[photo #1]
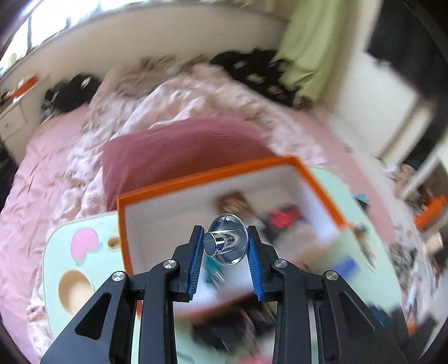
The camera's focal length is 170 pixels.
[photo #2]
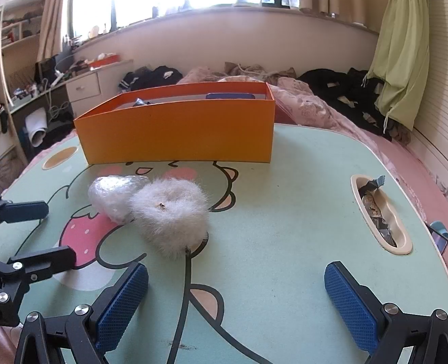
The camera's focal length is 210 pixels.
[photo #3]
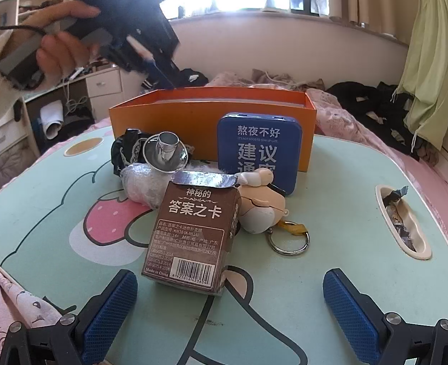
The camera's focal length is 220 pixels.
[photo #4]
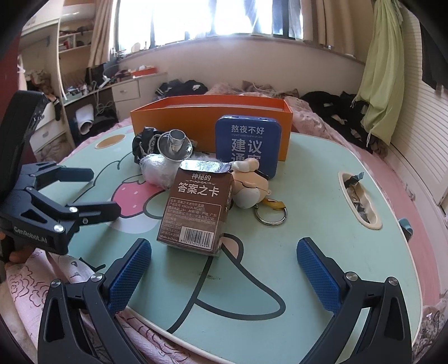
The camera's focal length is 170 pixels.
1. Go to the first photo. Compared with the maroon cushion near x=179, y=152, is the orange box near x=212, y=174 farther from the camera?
no
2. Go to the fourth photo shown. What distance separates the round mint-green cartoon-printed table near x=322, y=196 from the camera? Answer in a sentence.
The camera depth at the round mint-green cartoon-printed table near x=322, y=196 is 166 mm.
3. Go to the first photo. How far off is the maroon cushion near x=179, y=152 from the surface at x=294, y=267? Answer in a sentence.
A string stretched from the surface at x=294, y=267 to the maroon cushion near x=179, y=152 would measure 218 mm.
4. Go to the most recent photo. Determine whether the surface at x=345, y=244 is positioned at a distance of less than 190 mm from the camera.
yes
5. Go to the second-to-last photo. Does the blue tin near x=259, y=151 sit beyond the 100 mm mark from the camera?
yes
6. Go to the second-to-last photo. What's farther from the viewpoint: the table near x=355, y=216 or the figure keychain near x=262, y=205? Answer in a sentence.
Of the table near x=355, y=216 and the figure keychain near x=262, y=205, the one farther from the camera is the table.
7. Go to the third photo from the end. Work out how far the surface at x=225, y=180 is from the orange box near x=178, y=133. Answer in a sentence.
Measured in 3D, the distance from the surface at x=225, y=180 to the orange box near x=178, y=133 is 75 mm.
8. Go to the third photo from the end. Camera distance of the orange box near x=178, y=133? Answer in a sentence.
The orange box near x=178, y=133 has a depth from the camera of 220 mm.
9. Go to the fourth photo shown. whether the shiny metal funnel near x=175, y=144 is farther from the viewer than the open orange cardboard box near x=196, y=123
no
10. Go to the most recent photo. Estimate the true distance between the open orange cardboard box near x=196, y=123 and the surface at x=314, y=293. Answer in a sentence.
The open orange cardboard box near x=196, y=123 and the surface at x=314, y=293 are 222 mm apart.
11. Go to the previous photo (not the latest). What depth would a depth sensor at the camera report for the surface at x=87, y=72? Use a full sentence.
The distance between the camera and the surface at x=87, y=72 comes out to 1390 mm.
